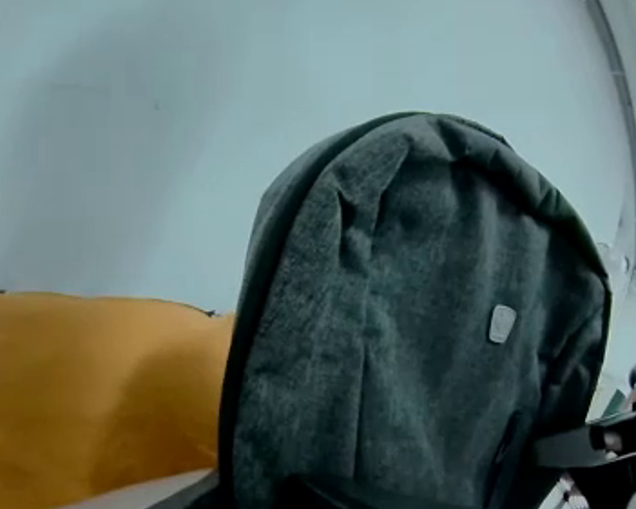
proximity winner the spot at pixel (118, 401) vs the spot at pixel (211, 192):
spot at pixel (118, 401)
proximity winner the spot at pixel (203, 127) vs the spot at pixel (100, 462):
spot at pixel (100, 462)
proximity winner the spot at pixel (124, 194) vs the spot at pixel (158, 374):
spot at pixel (158, 374)
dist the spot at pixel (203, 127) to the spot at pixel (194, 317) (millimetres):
264
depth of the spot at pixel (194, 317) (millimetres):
284
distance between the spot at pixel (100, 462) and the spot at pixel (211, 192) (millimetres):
357
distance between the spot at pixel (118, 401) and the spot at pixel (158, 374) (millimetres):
45
